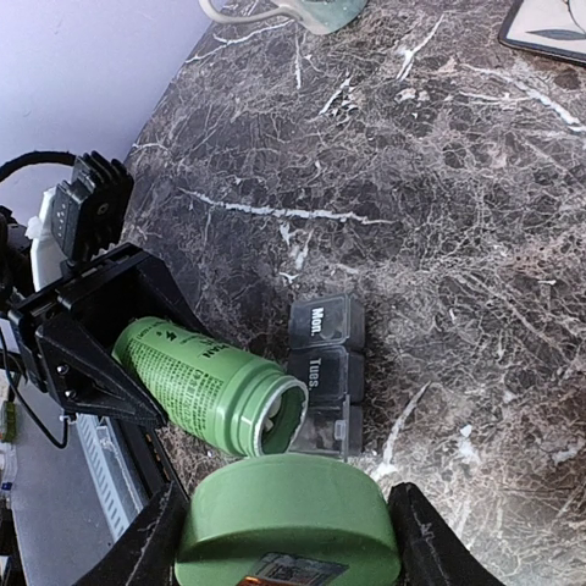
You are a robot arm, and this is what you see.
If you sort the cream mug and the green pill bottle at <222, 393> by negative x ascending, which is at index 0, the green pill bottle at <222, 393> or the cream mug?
the cream mug
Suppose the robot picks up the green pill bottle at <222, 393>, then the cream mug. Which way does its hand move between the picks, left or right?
right
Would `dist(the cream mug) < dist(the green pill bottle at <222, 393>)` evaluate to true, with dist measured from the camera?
no
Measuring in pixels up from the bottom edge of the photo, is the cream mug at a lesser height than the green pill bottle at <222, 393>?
no
